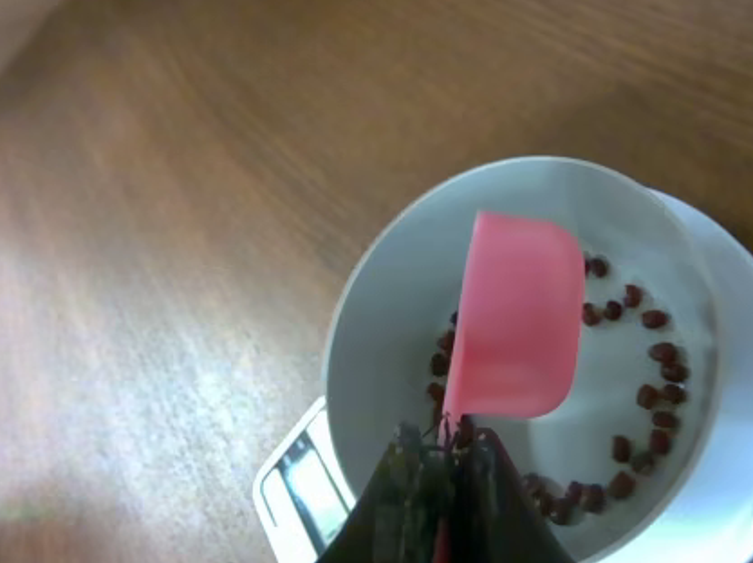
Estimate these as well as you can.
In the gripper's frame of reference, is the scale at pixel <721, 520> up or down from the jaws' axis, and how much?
down by 6.8 cm
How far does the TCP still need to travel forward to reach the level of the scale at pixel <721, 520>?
4.6 cm
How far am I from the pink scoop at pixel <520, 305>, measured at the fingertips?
2.8 cm
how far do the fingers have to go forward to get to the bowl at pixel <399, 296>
11.0 cm
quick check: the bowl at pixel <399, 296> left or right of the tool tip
left
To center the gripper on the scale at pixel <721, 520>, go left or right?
right
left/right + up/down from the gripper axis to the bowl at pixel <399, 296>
left by 2.1 cm / down by 3.3 cm
